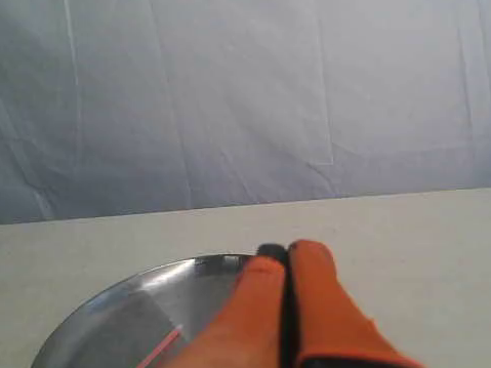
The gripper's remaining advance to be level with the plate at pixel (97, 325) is 0.30 meters.
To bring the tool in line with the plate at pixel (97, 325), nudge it left.
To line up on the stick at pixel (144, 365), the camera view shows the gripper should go down.
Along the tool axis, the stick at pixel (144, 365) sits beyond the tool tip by 0.24 meters.
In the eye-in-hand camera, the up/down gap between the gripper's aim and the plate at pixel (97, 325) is 0.26 meters down.
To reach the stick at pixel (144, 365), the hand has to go left.
